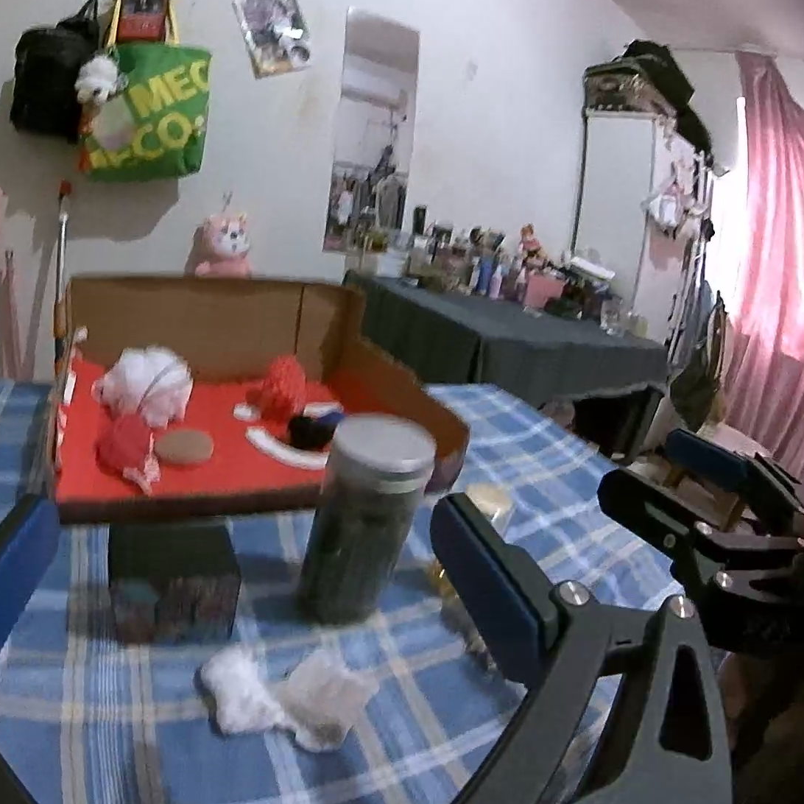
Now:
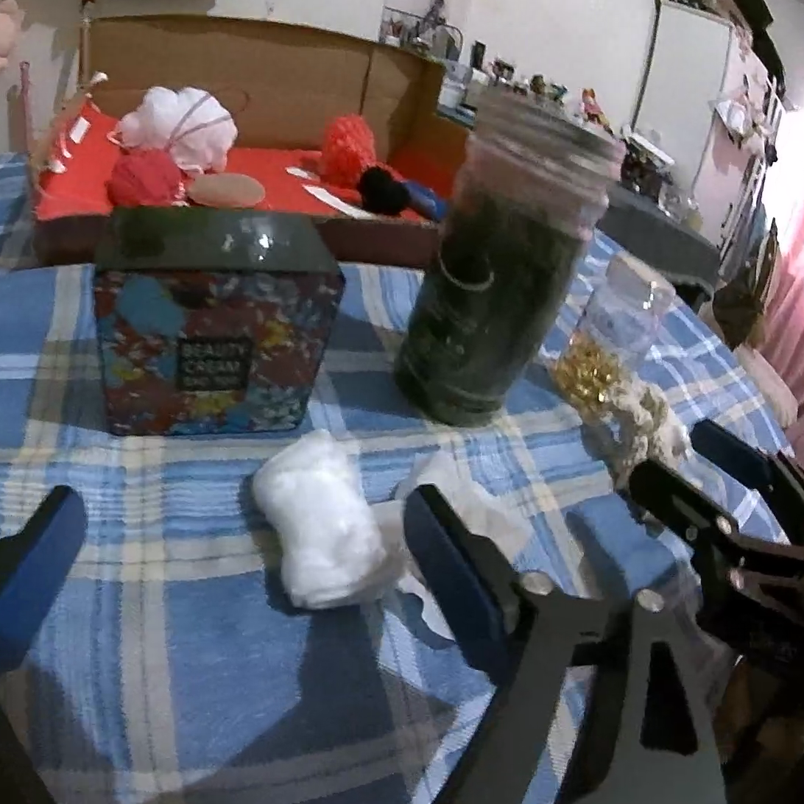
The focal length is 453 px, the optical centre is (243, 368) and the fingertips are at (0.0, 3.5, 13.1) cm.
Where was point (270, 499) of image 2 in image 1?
[209, 681]
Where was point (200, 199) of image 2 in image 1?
[165, 454]
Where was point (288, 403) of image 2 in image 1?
[220, 627]
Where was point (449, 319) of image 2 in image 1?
[319, 572]
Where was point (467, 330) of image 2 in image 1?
[331, 578]
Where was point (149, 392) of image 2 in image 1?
[140, 625]
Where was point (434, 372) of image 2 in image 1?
[319, 595]
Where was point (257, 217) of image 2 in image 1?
[194, 535]
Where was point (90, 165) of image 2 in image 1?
[81, 424]
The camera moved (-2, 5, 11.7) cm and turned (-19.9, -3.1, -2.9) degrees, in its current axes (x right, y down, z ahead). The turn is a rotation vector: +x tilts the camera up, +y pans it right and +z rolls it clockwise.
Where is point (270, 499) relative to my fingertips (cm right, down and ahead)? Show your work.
Same point in image 1: (209, 681)
Lens distortion: too large to triangulate
Depth ≈ 12.4 cm
Right of the camera = (x − centre x) × depth / focal length = (270 − 243) × 12.4 / 453 = 0.7 cm
Down from the camera = (y − centre y) × depth / focal length = (499 − 368) × 12.4 / 453 = 3.6 cm
Offset = (right, down, depth) − fingertips = (0.7, 3.6, 12.4) − (0.0, 3.5, 13.1) = (0.7, 0.1, -0.7) cm
Between the fingers? yes
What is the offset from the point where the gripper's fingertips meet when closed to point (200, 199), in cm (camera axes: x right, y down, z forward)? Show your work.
Same point in image 1: (165, 454)
Lens distortion: too large to triangulate
Depth ≈ 28.9 cm
Right of the camera ≈ -2.9 cm
Down from the camera ≈ -11.4 cm
Offset = (right, down, depth) − fingertips = (-2.9, -11.4, 28.9) − (0.0, 3.5, 13.1) = (-2.9, -14.9, 15.8) cm
Between the fingers? no
